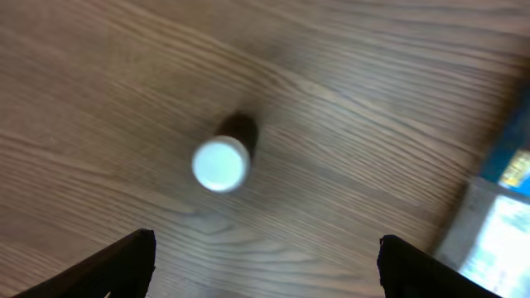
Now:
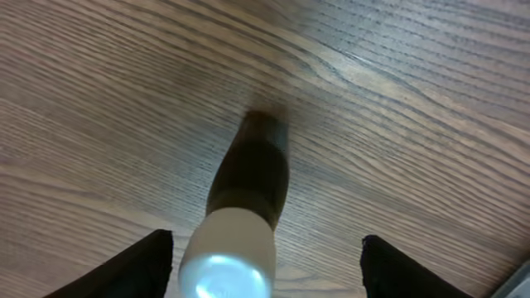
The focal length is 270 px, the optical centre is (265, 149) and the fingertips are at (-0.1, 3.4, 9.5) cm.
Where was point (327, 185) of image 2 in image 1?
[292, 165]
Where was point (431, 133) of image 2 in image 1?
[361, 126]
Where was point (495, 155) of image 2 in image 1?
[407, 141]
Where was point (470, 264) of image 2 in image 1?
[406, 232]
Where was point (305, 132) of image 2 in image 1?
[276, 126]
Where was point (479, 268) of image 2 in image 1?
[414, 236]
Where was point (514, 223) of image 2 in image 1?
[431, 195]
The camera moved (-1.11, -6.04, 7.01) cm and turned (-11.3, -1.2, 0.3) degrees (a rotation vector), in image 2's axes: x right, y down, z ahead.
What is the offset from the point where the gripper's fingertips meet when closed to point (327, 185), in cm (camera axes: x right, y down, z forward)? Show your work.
In image 1: (292, 165)
Lens distortion: small
With the camera's turn undone = (292, 165) rotated by (11.3, 1.2, -0.3) degrees = (298, 111)
Shift in y = 111 - 185 = -74 px
Pixels from centre = 111 - 149 = -38 px
Depth = (focal length * move down - pixels from centre * move ahead) / shift = (270 * (-6.04) - (-38) * 7.01) / (-74) = (-1630.8 - (-266.38)) / (-74) = -1364.42 / (-74) = 18.4 cm
Right of the camera = (x - centre x) * depth / focal length = (327 - 265) * 18.4 / 270 = 4.2 cm
Down from the camera = (y - centre y) * depth / focal length = (185 - 149) * 18.4 / 270 = 2.5 cm
From the fingertips = (right, down, depth) - fingertips = (4.2, 2.5, 18.4) - (-0.1, 3.4, 9.5) = (4.3, -0.9, 8.9) cm
Would the fingertips close on that exact spot? no
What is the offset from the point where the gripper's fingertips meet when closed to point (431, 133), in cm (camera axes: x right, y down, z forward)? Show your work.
In image 1: (361, 126)
Lens distortion: small
With the camera's turn undone = (361, 126) rotated by (11.3, 1.2, -0.3) degrees = (371, 70)
Shift in y = 70 - 133 = -63 px
Pixels from centre = 70 - 149 = -79 px
Depth = (focal length * move down - pixels from centre * move ahead) / shift = (270 * (-6.04) - (-79) * 7.01) / (-63) = (-1630.8 - (-553.79)) / (-63) = -1077.01 / (-63) = 17.1 cm
Right of the camera = (x - centre x) * depth / focal length = (431 - 265) * 17.1 / 270 = 10.5 cm
Down from the camera = (y - centre y) * depth / focal length = (133 - 149) * 17.1 / 270 = -1.0 cm
From the fingertips = (right, down, depth) - fingertips = (10.5, -1.0, 17.1) - (-0.1, 3.4, 9.5) = (10.6, -4.4, 7.6) cm
Would the fingertips close on that exact spot? no
